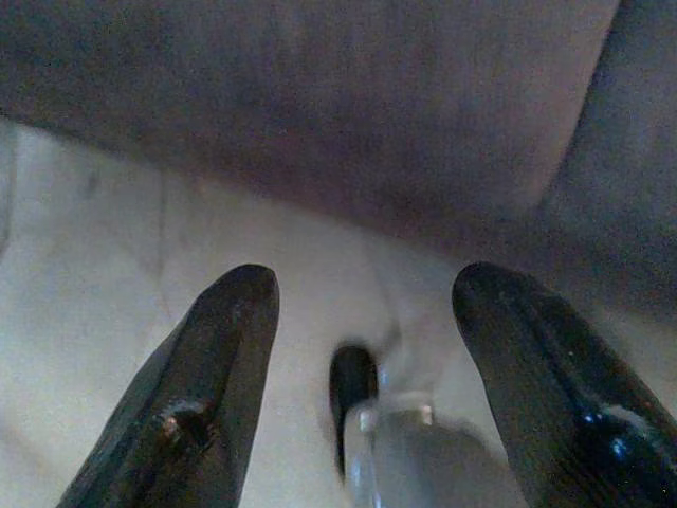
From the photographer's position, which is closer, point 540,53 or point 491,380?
point 491,380

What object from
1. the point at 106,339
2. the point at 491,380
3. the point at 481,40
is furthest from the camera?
the point at 106,339

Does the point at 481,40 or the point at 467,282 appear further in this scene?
the point at 481,40

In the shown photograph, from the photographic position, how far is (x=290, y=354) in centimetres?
64.2

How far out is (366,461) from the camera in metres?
0.32

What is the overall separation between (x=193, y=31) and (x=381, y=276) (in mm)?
476

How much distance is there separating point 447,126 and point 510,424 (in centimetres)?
19.5

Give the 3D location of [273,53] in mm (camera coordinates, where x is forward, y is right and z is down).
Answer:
(238, -39, -110)

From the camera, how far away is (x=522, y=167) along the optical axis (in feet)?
0.85

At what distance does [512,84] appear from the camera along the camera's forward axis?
0.768ft

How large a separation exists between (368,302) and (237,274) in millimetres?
574

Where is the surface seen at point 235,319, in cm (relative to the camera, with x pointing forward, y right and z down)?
(7.2, -1.8, 1.1)

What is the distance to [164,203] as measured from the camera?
27.01 inches

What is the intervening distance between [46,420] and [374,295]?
0.52 metres

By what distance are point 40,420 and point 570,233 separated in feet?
2.42

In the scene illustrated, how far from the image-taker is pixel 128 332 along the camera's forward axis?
2.123 ft

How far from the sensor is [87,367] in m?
0.64

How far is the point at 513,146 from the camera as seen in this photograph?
25.0cm

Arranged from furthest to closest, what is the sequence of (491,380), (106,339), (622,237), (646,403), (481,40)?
(106,339), (622,237), (481,40), (491,380), (646,403)

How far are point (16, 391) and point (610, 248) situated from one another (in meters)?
0.78

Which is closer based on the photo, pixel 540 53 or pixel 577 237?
pixel 540 53

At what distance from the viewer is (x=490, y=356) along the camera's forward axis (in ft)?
0.28

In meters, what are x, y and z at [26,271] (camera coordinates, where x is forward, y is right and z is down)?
(0.657, -0.489, 0.031)
